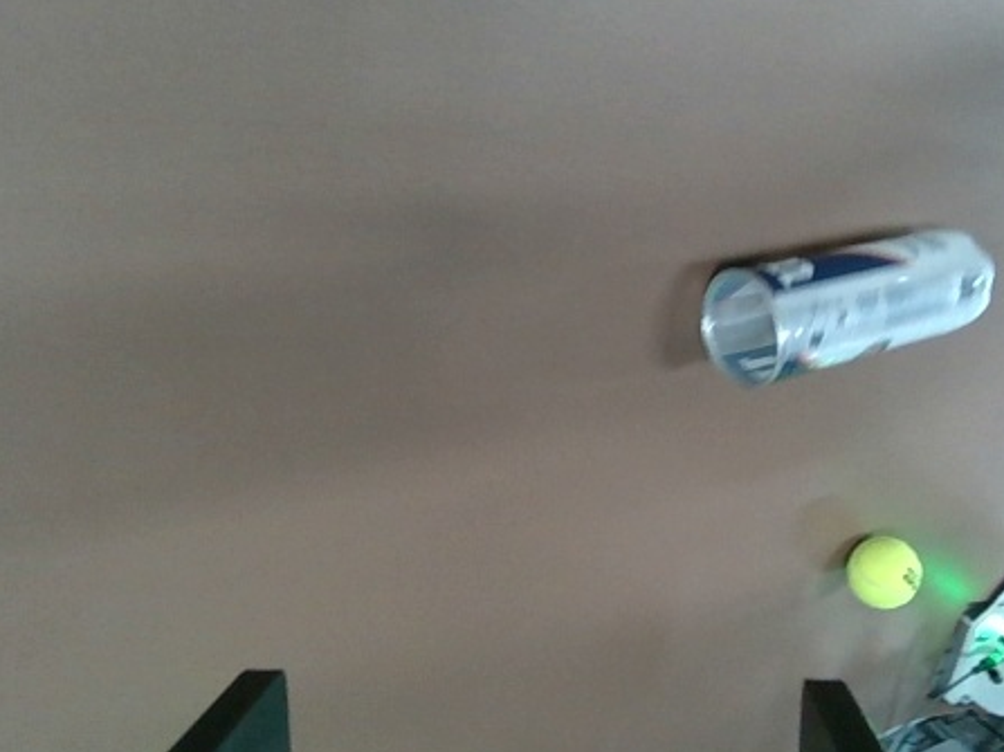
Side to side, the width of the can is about 3 in.
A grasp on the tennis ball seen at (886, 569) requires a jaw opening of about 3 in.
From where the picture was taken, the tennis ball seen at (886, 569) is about 32 in away.
